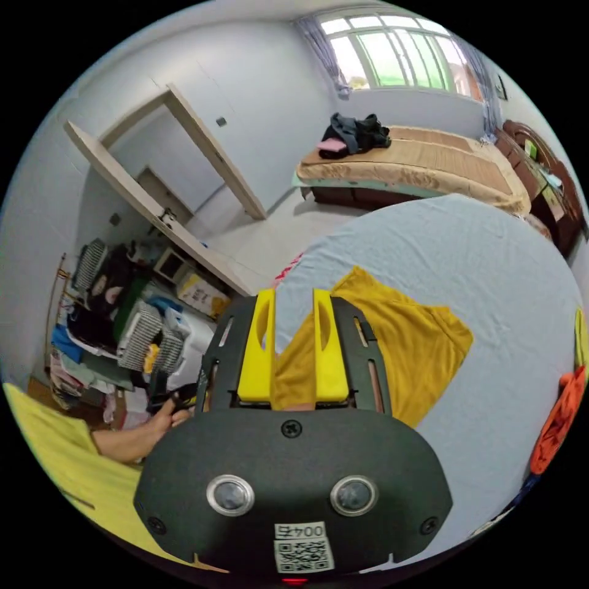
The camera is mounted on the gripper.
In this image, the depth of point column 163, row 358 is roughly 1.162 metres.
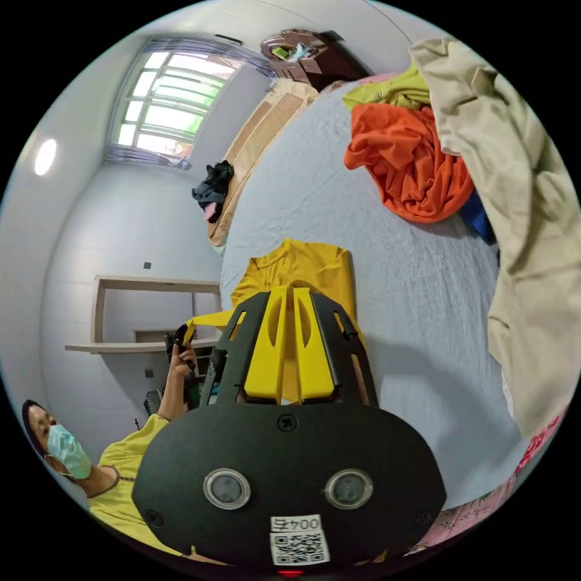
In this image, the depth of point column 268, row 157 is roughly 0.737 metres.
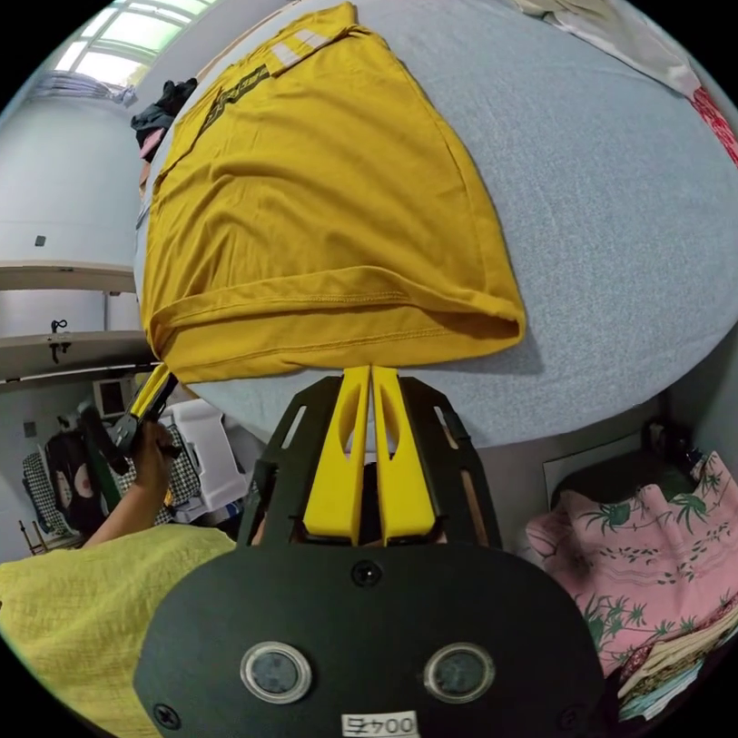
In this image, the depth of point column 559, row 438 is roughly 1.034 metres.
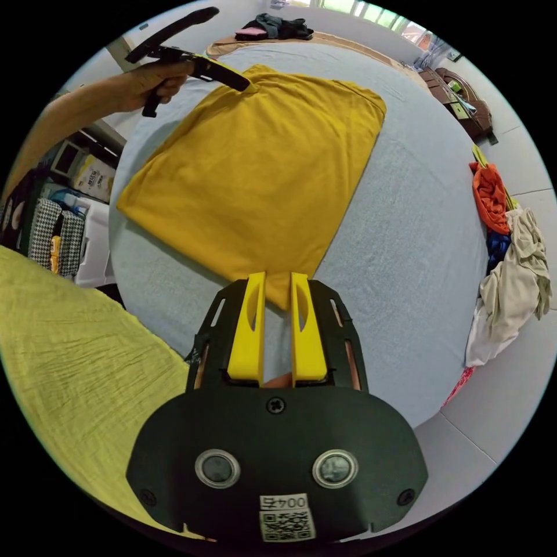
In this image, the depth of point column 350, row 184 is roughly 0.237 metres.
